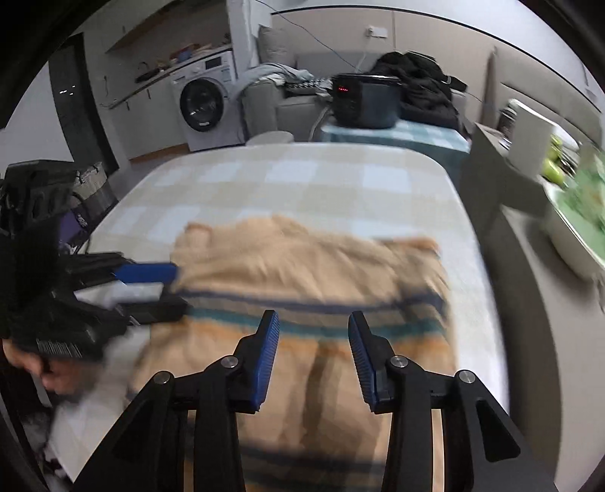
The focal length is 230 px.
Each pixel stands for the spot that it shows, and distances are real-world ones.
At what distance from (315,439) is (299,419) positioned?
0.02 metres

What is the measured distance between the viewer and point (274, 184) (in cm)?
35.9

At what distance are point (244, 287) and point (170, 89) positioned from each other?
7.989ft

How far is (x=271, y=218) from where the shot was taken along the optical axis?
0.23 m

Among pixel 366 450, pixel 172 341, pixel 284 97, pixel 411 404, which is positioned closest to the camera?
pixel 411 404

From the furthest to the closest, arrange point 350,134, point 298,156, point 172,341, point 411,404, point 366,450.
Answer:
1. point 350,134
2. point 298,156
3. point 172,341
4. point 366,450
5. point 411,404

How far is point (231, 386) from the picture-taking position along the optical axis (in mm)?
66

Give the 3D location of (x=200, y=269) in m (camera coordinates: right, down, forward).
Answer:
(-0.097, 0.009, 0.186)

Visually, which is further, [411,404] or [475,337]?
[475,337]

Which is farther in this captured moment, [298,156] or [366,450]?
[298,156]

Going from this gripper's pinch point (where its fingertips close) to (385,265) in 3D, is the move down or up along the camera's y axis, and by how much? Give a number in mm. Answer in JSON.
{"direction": "up", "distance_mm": 32}

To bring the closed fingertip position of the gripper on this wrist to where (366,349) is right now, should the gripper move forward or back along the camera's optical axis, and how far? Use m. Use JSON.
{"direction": "back", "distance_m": 0.045}

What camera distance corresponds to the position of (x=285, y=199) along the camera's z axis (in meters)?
0.33

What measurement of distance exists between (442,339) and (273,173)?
0.36 metres

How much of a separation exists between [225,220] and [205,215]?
0.149 ft

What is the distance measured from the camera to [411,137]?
0.73 meters

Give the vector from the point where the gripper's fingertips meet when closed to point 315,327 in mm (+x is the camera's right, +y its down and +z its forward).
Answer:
(1, 12, 33)

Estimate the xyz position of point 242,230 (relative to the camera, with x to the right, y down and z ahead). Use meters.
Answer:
(-0.067, -0.029, 0.217)

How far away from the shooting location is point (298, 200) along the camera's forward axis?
32.2cm

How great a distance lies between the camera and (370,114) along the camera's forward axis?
74.4 cm

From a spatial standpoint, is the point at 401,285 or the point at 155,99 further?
the point at 155,99

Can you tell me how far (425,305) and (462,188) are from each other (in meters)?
0.75

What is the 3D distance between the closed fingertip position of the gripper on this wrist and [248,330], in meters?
0.06

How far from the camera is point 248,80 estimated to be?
1.20 m

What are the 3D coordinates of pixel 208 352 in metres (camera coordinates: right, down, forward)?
(-0.074, 0.065, 0.143)

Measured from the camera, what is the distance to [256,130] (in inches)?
59.63

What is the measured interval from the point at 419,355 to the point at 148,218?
449 millimetres
